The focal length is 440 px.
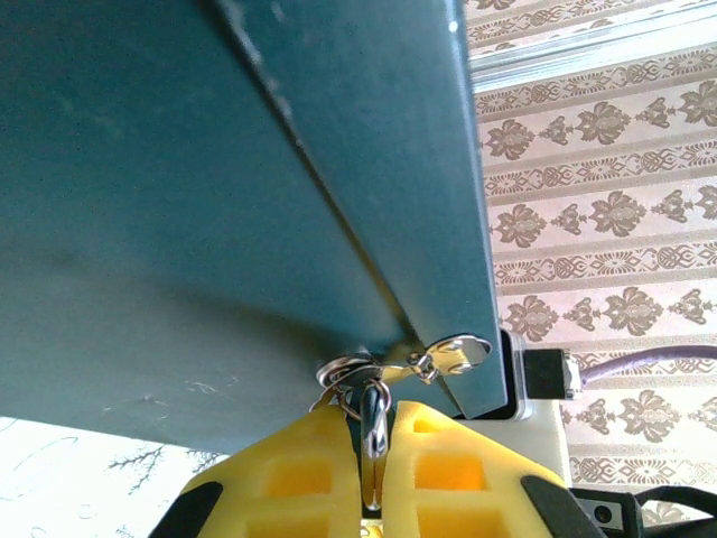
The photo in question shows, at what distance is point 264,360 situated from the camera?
8.2 cm

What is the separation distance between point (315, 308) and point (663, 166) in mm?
720

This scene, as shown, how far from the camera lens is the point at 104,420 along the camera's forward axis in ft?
0.36

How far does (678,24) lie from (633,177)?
0.22 m

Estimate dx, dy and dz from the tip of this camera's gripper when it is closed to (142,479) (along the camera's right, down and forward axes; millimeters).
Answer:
(-71, 31, 42)

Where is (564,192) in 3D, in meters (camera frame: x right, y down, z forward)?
(0.303, -0.117, 0.653)

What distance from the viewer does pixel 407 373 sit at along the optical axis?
0.295 ft

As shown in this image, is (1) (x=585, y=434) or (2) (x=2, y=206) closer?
(2) (x=2, y=206)

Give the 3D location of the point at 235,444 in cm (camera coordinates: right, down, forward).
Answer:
(-4.3, 5.9, 14.7)

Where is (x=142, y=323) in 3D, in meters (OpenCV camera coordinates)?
(-0.033, 0.008, 0.066)

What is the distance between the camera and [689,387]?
1.877ft

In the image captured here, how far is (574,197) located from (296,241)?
68.7 cm

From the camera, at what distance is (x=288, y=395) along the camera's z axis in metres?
0.10

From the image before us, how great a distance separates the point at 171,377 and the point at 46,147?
6.1 cm

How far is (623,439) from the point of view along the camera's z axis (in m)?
0.59

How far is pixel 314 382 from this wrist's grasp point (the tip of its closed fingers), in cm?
1.6

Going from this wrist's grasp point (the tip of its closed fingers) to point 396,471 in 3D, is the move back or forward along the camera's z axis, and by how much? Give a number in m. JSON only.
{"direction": "back", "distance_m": 0.028}

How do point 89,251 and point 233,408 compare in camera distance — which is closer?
point 89,251

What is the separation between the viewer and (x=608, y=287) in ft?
2.02

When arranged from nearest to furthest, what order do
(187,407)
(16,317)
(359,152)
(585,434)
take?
(359,152), (16,317), (187,407), (585,434)

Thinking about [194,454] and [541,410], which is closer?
[194,454]

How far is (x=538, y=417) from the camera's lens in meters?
0.19

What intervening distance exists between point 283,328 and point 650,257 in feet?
2.22

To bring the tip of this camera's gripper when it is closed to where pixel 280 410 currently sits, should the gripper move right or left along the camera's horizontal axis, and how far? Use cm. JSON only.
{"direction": "left", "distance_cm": 2.3}

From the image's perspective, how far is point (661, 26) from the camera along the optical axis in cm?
61.9

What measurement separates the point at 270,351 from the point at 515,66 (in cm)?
73.8

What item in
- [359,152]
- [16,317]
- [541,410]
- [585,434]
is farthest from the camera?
[585,434]
